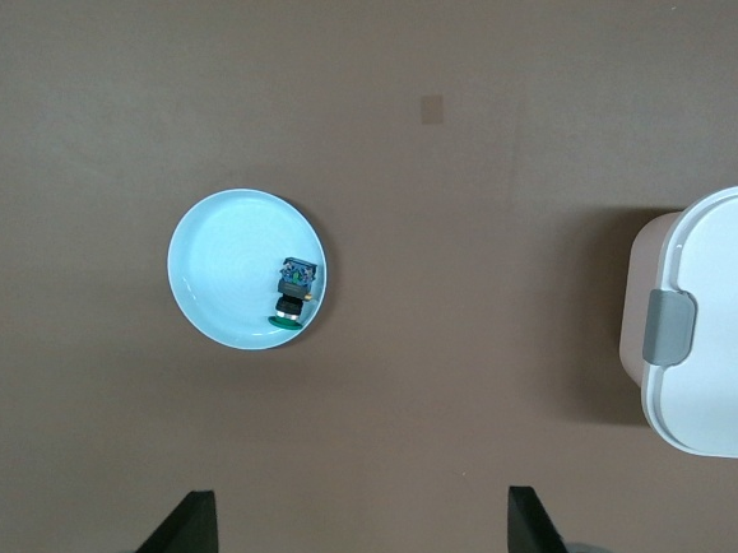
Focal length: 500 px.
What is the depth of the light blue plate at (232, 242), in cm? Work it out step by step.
True size ≈ 18.4 cm
Edge pixels: (246, 189), (246, 348)
Size in pixels = 348 − 189 = 159 px
Depth = focal length × true size ÷ size in pixels = 500 × 18.4 ÷ 159 = 57.9 cm
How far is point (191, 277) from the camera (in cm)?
58.4
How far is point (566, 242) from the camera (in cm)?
55.5
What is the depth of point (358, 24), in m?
0.521
